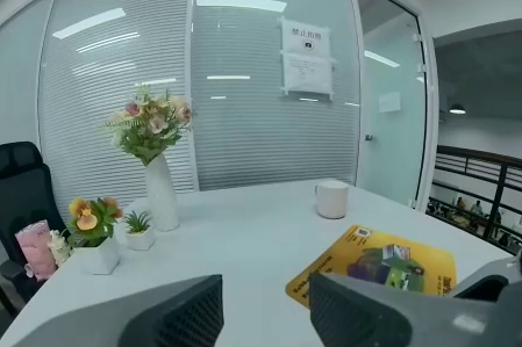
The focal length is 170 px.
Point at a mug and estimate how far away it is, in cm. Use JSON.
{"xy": [330, 199], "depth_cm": 44.9}
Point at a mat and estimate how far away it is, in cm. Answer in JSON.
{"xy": [378, 264], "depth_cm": 27.2}
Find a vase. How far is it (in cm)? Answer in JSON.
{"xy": [161, 194], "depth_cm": 39.4}
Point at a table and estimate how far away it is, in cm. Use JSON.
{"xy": [238, 226], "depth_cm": 44.6}
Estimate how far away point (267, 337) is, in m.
0.17
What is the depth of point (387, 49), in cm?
142.0
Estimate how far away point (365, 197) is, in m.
0.61
